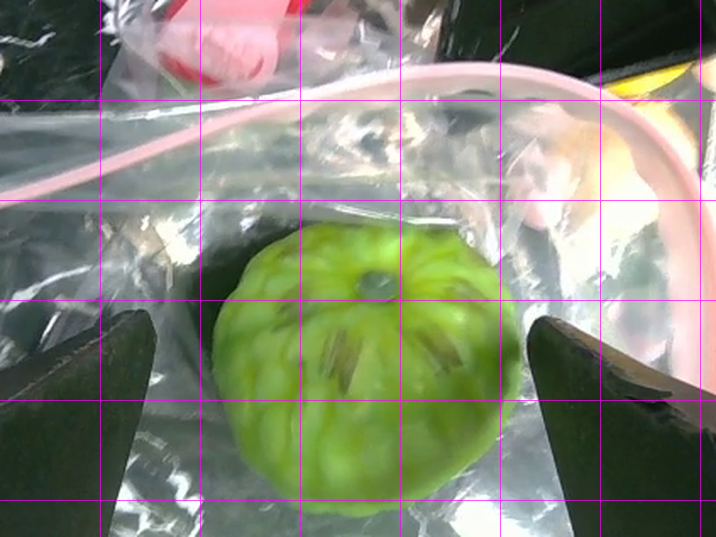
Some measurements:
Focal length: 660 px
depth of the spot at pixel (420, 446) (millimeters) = 147
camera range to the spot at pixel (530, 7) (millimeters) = 148
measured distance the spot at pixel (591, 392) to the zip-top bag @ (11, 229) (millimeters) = 144
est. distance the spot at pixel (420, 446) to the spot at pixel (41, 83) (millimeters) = 132
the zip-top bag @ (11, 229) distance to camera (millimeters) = 168
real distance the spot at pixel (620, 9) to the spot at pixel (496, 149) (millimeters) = 52
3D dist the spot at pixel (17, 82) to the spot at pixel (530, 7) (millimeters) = 129
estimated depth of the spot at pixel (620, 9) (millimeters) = 140
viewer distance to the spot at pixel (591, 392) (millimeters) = 120
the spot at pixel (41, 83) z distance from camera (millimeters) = 170
